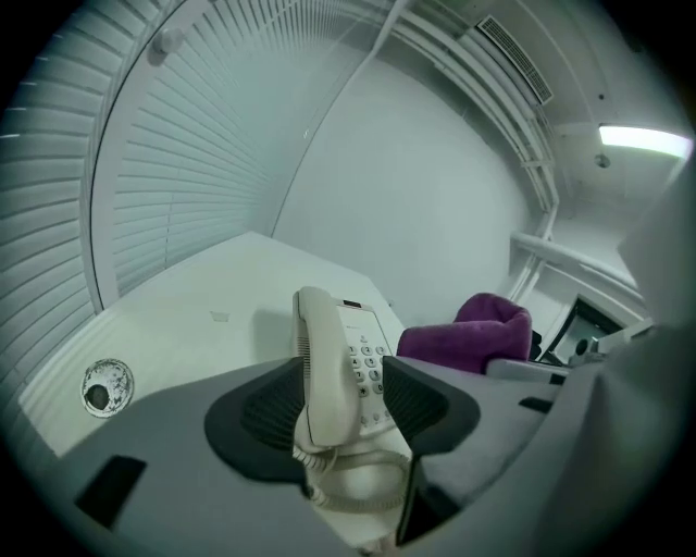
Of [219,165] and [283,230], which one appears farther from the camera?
[283,230]

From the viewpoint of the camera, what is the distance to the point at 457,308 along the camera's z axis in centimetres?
204.2

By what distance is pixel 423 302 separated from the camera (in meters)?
1.857

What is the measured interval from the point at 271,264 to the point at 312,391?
1.361 feet

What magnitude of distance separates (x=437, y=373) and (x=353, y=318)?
210mm

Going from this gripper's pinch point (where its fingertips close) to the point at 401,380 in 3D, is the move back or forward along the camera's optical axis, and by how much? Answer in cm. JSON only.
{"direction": "back", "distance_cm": 2.1}

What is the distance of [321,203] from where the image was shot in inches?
45.15

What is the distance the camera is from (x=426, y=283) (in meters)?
1.730

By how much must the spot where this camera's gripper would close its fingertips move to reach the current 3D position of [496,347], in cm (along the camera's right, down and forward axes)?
(12.2, 0.9, 0.2)

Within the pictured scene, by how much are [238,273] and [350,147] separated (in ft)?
3.869

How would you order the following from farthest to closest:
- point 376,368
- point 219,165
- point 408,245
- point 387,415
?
point 408,245, point 219,165, point 376,368, point 387,415

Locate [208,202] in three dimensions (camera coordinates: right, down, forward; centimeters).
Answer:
(-36.7, -19.2, 32.1)

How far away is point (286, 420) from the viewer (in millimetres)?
83

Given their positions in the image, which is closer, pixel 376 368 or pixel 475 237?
pixel 376 368

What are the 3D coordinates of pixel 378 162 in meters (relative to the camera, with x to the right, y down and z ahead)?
(0.211, -0.886, 1.107)

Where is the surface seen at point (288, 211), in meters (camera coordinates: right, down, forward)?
(-0.458, -0.483, 1.111)

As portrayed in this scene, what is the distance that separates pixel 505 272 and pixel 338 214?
2651mm

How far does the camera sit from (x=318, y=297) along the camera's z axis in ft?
0.771

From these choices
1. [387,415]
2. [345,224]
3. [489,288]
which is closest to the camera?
[387,415]

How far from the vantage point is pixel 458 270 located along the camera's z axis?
5.756 feet

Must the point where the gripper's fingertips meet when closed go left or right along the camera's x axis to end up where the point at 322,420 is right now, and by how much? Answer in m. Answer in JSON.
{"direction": "left", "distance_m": 0.034}

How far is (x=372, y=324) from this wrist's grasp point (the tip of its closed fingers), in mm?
190

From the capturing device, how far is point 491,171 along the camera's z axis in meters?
1.326

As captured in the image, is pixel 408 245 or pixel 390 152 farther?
pixel 408 245

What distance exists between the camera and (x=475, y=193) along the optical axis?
4.594 feet

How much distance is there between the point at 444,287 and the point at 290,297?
1918 mm

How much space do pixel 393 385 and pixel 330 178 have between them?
1.270 meters
